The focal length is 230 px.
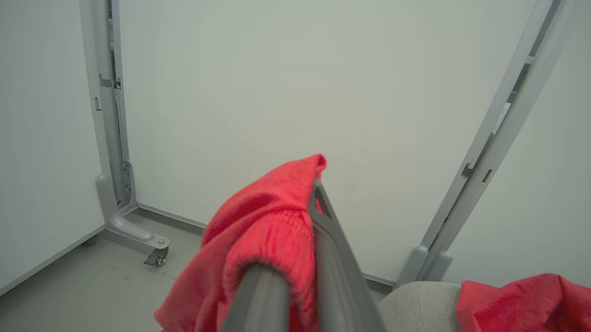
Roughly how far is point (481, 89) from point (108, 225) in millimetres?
1059

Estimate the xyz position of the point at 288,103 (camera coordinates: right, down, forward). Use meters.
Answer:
(-0.018, -0.159, 0.583)

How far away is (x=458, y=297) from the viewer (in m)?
0.338

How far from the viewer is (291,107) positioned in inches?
23.02

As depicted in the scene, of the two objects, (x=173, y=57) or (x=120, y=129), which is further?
(x=120, y=129)

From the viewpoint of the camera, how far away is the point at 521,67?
0.460 metres

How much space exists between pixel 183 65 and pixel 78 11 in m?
0.233

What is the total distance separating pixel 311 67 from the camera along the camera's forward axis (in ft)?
1.773

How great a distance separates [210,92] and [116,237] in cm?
58.6

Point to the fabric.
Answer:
(258, 230)

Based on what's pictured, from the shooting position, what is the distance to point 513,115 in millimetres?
492

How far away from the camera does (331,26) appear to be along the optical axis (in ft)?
1.643

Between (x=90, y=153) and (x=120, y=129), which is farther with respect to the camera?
(x=120, y=129)

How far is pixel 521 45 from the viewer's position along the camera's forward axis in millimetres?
445

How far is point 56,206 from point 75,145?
0.158 m

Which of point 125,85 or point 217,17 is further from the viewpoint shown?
point 125,85

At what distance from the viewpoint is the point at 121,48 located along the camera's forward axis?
2.013 ft

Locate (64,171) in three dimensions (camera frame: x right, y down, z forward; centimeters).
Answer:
(-56.2, 1.4, 53.0)
